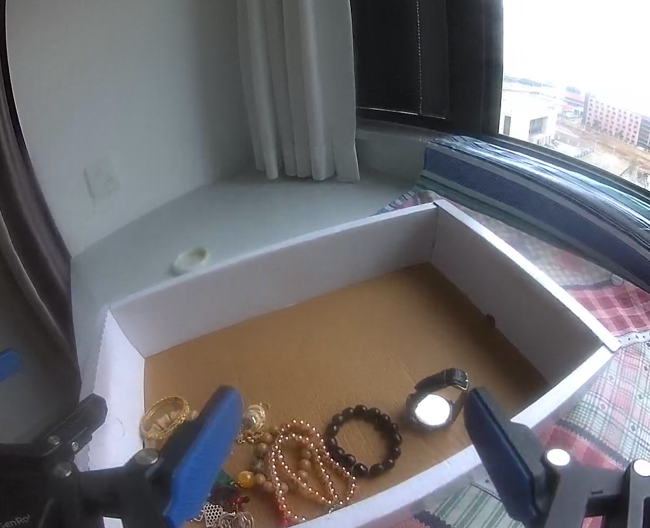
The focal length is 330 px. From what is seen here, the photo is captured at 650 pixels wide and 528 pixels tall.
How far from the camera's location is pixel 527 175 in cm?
51.9

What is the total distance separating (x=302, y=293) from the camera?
44.7cm

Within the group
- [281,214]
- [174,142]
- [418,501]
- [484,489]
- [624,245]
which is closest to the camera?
[418,501]

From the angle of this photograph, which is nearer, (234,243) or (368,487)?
(368,487)

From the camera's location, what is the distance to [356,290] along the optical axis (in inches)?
18.19

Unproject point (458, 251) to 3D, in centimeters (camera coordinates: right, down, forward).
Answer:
(18.1, -1.9, 42.3)

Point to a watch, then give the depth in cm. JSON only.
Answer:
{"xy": [431, 407], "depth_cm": 28.8}

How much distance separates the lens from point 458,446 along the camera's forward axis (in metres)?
0.262

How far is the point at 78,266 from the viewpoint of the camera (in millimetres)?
683

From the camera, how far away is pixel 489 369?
0.325 meters

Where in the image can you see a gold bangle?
(164,417)

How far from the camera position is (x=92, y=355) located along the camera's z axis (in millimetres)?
275

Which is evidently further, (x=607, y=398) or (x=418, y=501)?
(x=607, y=398)

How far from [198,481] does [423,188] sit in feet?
2.348

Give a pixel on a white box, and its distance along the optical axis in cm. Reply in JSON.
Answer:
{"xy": [271, 270], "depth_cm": 40.8}

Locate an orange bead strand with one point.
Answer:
(304, 468)

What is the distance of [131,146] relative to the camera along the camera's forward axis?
0.749m

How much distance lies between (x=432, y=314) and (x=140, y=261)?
590 mm

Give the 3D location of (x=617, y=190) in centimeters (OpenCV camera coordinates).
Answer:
(52.4, -15.4, 41.3)

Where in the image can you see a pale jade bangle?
(189, 259)

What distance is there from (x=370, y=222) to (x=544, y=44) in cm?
59.8

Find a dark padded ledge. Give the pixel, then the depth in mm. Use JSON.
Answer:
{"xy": [624, 228], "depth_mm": 389}

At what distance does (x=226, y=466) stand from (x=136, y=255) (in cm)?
55.2
